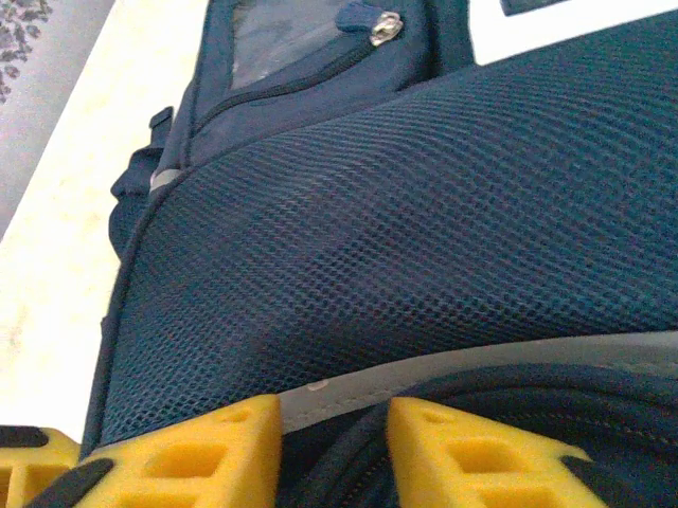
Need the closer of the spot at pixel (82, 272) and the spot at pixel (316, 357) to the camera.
the spot at pixel (316, 357)
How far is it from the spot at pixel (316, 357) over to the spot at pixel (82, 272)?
around 0.34m
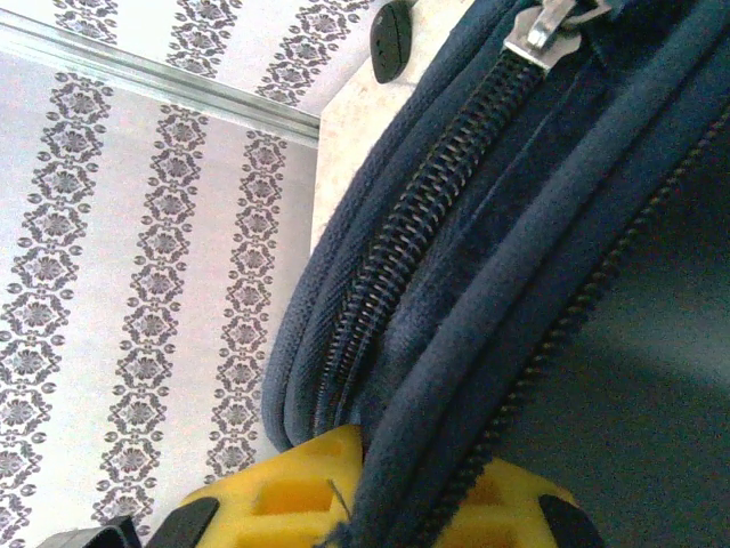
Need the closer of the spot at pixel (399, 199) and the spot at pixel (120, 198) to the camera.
the spot at pixel (399, 199)
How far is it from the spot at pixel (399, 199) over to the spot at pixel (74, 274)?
around 0.64m
